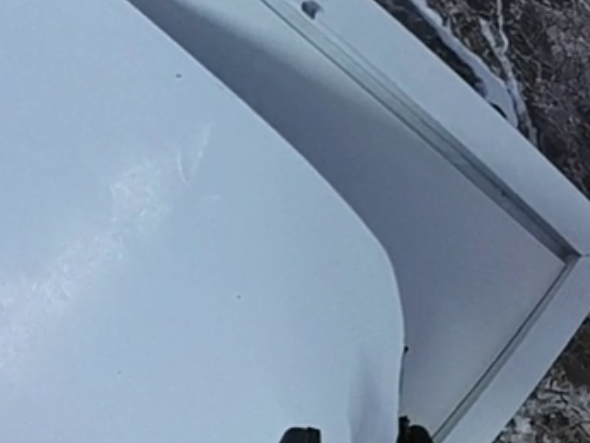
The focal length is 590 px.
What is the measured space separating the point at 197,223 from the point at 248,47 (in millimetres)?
51

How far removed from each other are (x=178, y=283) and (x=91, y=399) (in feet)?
0.136

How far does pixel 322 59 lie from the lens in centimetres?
16.3

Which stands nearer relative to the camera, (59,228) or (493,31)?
(59,228)

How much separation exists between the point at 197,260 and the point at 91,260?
0.093 ft

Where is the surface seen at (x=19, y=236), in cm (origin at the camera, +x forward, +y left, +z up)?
(14.6, 7.4, -0.6)

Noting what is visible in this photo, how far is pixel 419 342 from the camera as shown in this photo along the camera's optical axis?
0.553 feet

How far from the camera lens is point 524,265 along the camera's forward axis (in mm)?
169

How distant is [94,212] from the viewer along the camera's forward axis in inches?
5.84

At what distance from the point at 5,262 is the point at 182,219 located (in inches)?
2.00

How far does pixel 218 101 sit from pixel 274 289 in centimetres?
5.3

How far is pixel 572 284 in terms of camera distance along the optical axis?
16.7 cm

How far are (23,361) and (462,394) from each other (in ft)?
0.419

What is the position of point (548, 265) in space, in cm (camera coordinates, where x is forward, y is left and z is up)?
(16.9, -7.7, -1.5)

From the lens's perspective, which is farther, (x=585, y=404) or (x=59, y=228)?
(x=585, y=404)

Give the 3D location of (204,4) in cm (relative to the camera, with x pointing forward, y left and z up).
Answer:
(15.8, 2.7, 6.1)

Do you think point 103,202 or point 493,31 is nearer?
point 103,202

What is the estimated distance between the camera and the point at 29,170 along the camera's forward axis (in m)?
0.146

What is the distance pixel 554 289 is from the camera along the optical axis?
16.8 cm

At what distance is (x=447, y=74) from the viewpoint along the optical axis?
158 millimetres

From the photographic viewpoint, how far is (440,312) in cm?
17.0
